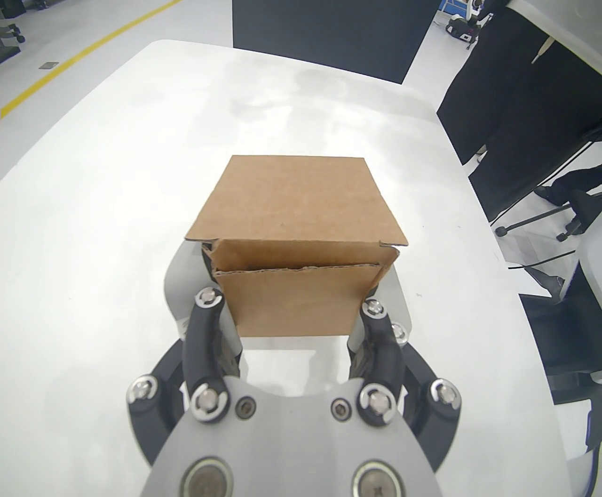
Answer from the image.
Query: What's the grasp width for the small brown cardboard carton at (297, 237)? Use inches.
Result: I'd put it at 2.9 inches.
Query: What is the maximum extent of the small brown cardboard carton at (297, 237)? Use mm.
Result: Around 104 millimetres long.
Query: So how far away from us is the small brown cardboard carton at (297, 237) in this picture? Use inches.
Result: The camera is 3.3 inches from the small brown cardboard carton at (297, 237).
